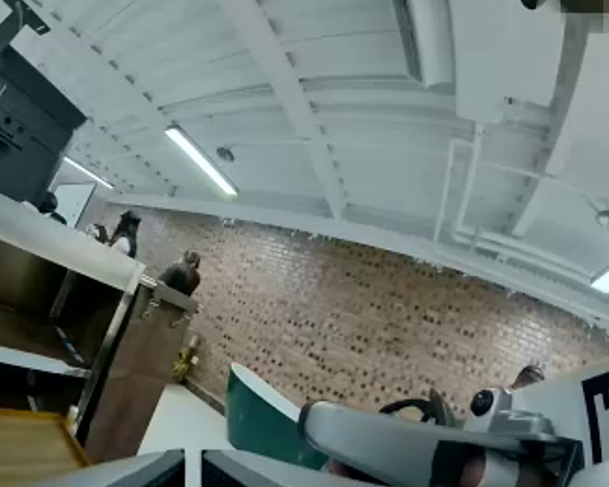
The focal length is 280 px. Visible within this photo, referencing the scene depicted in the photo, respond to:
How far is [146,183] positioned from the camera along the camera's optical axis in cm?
493.0

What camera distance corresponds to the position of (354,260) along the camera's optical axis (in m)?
3.39

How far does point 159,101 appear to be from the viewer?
285.9 cm

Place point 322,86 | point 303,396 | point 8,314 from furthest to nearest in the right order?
1. point 303,396
2. point 322,86
3. point 8,314

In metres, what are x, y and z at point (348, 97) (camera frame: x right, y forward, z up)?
(0.380, 2.285, 1.121)

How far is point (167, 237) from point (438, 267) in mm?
3890

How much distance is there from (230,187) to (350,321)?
206.1cm

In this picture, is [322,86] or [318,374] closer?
[322,86]

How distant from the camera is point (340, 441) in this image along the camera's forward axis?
0.11 meters

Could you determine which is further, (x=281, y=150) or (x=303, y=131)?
(x=281, y=150)

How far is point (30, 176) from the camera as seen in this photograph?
33.26 inches

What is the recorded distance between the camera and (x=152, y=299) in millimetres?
628

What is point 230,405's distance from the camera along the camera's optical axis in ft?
7.37

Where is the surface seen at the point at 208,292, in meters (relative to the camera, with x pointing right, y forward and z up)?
(-1.275, 3.647, -0.634)

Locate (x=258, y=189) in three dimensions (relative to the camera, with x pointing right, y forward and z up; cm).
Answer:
(-63.5, 422.1, 80.1)

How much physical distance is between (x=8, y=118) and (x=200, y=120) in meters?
2.55

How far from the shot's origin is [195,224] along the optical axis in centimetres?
435.5

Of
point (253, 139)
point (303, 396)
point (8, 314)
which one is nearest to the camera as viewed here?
point (8, 314)

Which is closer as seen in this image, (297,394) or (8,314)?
(8,314)

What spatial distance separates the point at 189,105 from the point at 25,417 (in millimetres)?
3186

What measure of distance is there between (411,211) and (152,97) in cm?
308.9

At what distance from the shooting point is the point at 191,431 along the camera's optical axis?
190.2 centimetres

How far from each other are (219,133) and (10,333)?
316.9 centimetres
